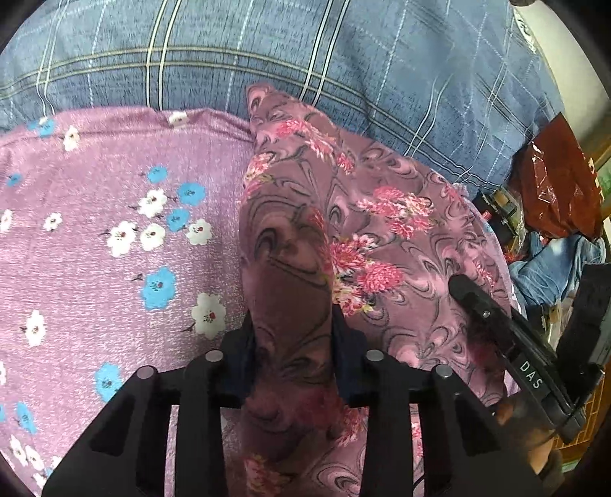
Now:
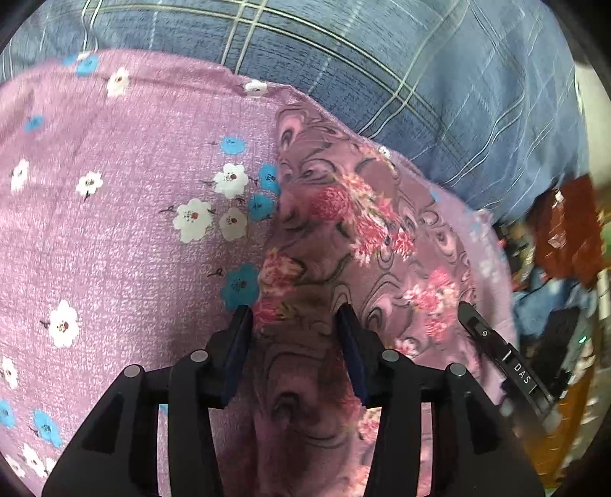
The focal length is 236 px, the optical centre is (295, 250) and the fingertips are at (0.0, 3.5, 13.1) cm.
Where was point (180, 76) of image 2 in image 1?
[115, 124]
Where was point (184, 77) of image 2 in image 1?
[119, 123]
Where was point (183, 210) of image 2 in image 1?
[115, 232]
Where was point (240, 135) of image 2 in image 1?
[165, 163]
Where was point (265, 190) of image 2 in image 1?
[184, 204]
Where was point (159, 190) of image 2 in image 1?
[99, 219]
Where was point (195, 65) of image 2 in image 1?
[125, 112]
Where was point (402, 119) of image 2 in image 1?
[323, 108]
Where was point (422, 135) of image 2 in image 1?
[352, 119]
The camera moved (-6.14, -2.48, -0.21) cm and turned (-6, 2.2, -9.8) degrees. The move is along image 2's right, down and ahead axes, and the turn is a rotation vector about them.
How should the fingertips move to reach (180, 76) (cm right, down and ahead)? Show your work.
In image 1: (115, 124)
Lens distortion: too large to triangulate
Depth ~ 13.9 cm
Right of the camera ~ -9.6 cm
Down from the camera ~ -14.5 cm
Offset = (right, down, depth) - fingertips = (-9.6, -14.5, 13.9) - (0.0, 3.5, 13.1) = (-9.6, -18.0, 0.8) cm
Between the fingers? no
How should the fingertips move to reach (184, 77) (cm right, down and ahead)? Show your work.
In image 1: (119, 123)
Lens distortion: too large to triangulate
Depth ~ 14.0 cm
Right of the camera ~ -9.2 cm
Down from the camera ~ -14.4 cm
Offset = (right, down, depth) - fingertips = (-9.2, -14.4, 14.0) - (0.0, 3.5, 13.1) = (-9.2, -17.9, 0.9) cm
Between the fingers? no
